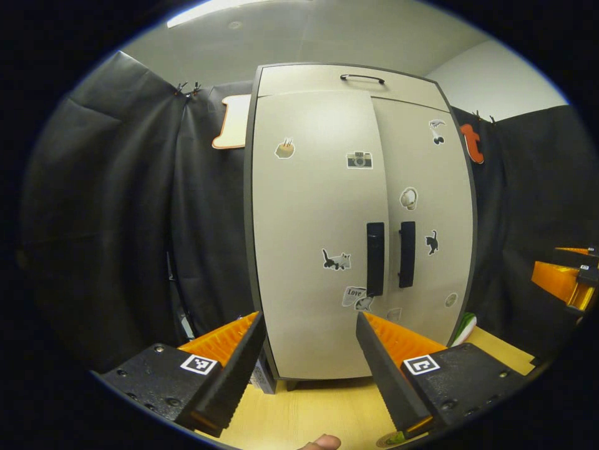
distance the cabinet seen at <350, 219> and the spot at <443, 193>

The cabinet seen at <350, 219> and the spot at <443, 193> are 219 mm apart.

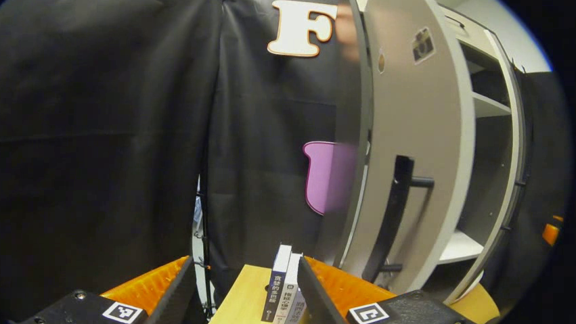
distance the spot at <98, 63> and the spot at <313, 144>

The spot at <98, 63> and the spot at <313, 144> are 633 mm apart.

